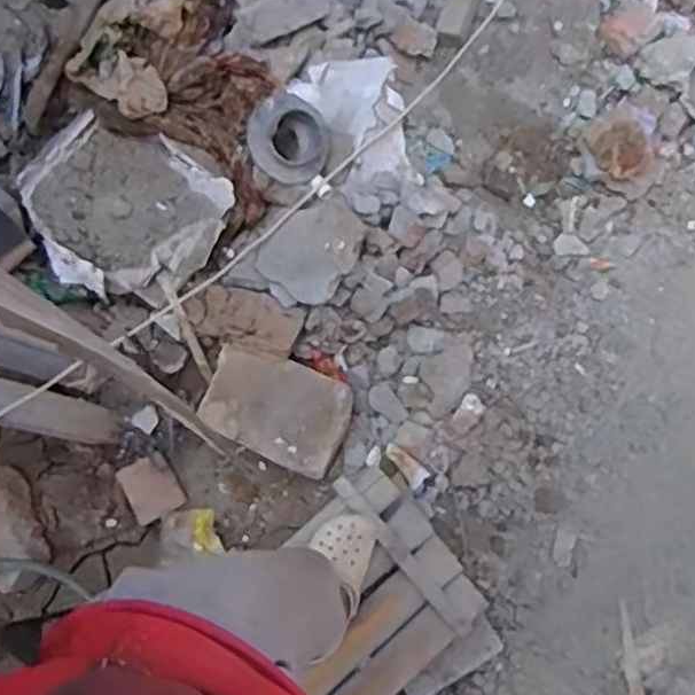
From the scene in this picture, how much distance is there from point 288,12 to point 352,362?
0.795 meters

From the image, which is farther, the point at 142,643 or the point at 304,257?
the point at 304,257

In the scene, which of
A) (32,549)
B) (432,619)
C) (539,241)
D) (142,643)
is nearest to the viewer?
(142,643)

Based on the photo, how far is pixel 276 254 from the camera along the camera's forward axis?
1660mm

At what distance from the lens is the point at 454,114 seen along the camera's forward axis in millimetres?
1925

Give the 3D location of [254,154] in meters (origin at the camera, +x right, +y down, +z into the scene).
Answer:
(-0.202, -0.417, 1.633)

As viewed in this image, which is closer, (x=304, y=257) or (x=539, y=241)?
(x=304, y=257)

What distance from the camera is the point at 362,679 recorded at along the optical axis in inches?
54.63

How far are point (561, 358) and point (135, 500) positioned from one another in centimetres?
101.7

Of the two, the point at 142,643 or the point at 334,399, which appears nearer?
the point at 142,643

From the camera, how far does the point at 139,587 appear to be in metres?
0.630

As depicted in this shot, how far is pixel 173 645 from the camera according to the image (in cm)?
52.8

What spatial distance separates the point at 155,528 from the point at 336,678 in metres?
0.533

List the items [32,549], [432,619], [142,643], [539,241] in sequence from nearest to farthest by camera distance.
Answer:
[142,643] → [432,619] → [32,549] → [539,241]

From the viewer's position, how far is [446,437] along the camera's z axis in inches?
66.37

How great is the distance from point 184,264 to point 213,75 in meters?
0.414

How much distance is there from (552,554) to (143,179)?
118.5 centimetres

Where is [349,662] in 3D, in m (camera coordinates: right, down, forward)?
(0.003, 0.579, 1.392)

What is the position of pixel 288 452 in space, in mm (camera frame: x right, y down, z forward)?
(-129, 228, 1646)

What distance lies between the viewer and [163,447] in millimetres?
1735

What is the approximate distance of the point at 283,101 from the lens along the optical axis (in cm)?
159.9

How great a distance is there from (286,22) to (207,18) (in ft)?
0.575

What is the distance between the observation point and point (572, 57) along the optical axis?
188.5cm
